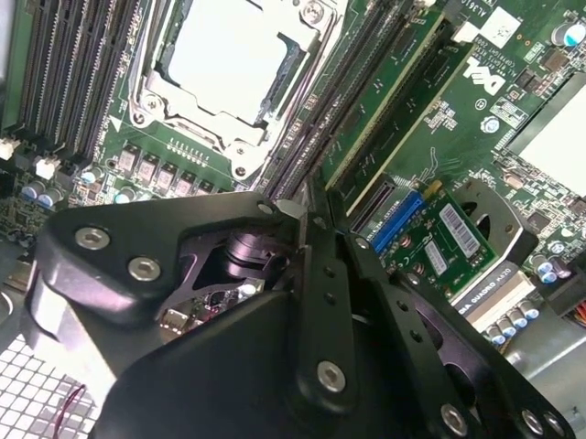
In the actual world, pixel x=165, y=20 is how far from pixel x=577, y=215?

22.7 cm

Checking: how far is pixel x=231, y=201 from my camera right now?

11.2 cm

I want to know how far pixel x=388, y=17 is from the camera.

15.0 cm

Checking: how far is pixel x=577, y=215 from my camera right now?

19.3 cm

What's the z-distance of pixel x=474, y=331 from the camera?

10.8 cm

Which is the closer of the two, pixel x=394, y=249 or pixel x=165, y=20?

pixel x=165, y=20

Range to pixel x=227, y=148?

18.1 cm

